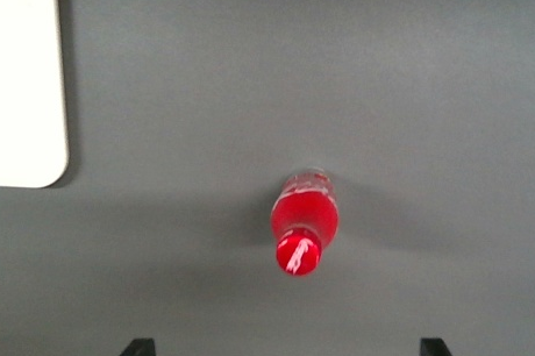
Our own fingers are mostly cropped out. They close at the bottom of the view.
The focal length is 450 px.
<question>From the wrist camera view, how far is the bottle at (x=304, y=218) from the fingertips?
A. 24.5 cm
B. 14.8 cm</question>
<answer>B.</answer>
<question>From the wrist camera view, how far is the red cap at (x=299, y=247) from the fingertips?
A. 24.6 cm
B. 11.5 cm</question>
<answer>B.</answer>
